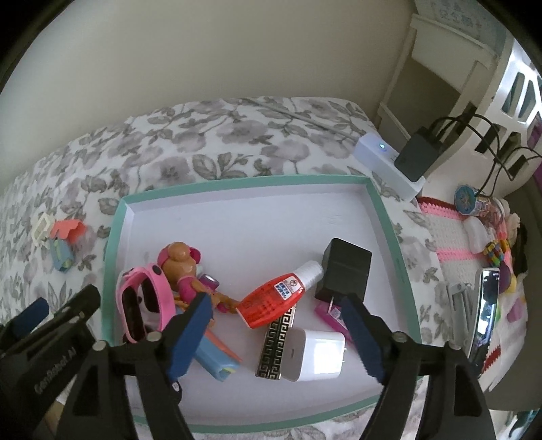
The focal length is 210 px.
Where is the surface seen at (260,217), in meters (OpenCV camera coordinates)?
(-0.015, -0.022, 0.218)

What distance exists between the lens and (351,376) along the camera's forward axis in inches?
6.15

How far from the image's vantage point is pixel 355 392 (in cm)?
14.9

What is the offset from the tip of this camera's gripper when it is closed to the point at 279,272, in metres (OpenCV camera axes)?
(0.004, -0.004, 0.066)

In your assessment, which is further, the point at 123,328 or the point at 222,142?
the point at 222,142

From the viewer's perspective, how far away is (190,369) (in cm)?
14.9

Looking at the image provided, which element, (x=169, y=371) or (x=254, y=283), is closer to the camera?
(x=169, y=371)

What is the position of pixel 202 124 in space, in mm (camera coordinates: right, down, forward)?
(-117, -184, 287)

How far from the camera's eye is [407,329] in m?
0.165

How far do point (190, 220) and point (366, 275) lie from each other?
182mm

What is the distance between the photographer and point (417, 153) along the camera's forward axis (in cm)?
19.9

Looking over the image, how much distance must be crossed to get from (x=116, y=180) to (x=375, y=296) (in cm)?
36.4

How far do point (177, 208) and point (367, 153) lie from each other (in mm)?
261

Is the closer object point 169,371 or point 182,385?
point 169,371

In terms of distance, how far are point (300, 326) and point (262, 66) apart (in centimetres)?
44.5

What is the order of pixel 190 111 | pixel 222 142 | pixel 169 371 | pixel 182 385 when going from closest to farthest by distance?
pixel 169 371
pixel 182 385
pixel 222 142
pixel 190 111

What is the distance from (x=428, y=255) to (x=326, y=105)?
0.326 meters

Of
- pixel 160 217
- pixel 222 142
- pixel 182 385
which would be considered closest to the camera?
pixel 182 385

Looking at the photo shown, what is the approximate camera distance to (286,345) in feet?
0.489

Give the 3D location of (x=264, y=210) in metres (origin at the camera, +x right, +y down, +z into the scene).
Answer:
(-0.011, -0.030, 0.222)

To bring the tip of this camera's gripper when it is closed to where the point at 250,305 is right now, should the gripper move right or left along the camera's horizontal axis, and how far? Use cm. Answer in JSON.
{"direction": "left", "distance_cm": 1.9}

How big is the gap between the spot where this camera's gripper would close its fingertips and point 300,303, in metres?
0.064

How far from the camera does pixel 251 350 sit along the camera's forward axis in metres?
0.163

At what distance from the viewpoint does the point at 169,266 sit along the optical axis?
152 millimetres

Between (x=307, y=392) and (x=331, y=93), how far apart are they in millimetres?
530

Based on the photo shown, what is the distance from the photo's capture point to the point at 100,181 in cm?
22.4

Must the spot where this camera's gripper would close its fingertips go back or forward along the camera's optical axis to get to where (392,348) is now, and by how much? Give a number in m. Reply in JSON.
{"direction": "back", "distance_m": 0.064}
